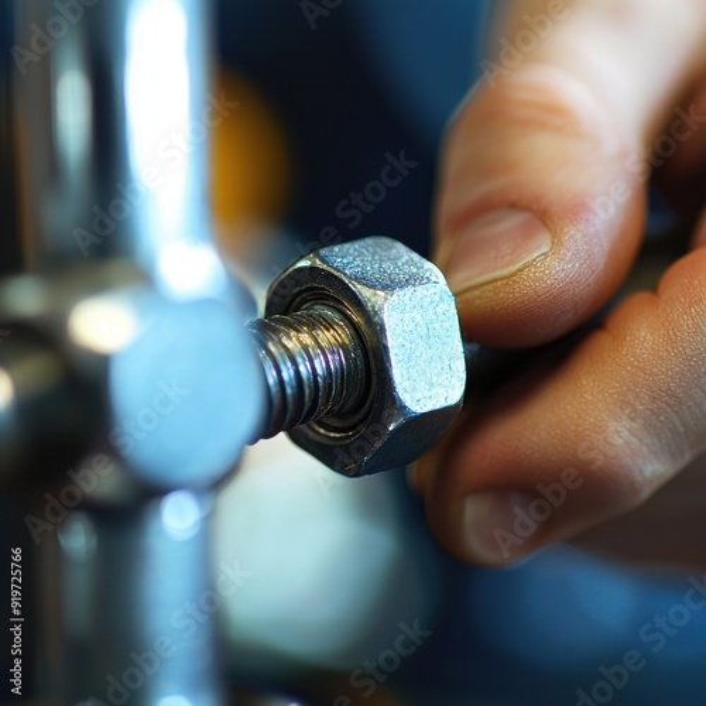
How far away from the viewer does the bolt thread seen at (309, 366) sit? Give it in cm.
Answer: Approx. 14.1 cm.
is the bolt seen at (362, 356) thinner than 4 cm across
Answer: Yes.
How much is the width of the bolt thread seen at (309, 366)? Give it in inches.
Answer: Approx. 0.5 in.
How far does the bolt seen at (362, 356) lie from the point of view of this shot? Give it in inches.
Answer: Approx. 5.8 in.
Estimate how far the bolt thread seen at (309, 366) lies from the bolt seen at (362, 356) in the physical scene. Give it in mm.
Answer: Approx. 8 mm.
